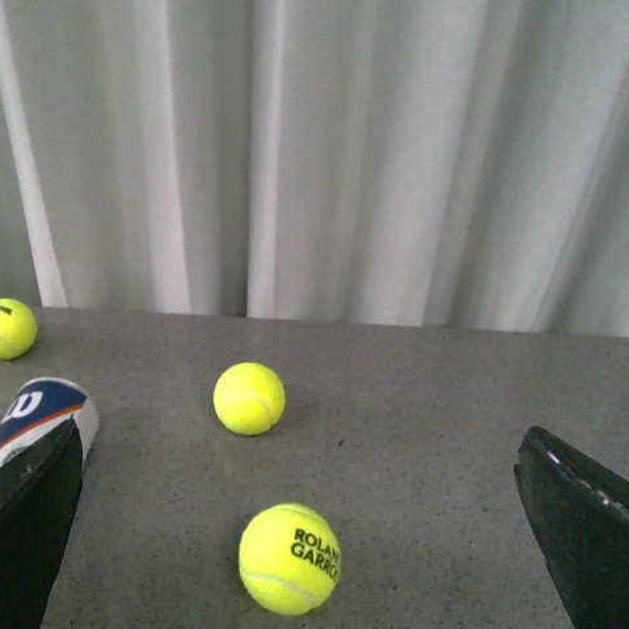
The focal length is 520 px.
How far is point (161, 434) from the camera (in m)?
0.50
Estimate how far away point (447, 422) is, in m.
0.52
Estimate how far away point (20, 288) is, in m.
0.73
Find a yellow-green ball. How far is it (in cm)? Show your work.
Location: (290, 551)
Edges: (245, 583), (333, 534)
Apparent size = √((333 - 245)² + (583 - 534)²) = 101 px
True size ≈ 6.5 cm
Depth = focal length · true size / apparent size = 520 · 6.5 / 101 = 33.5 cm
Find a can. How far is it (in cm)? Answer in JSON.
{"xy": [45, 402], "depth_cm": 42.1}
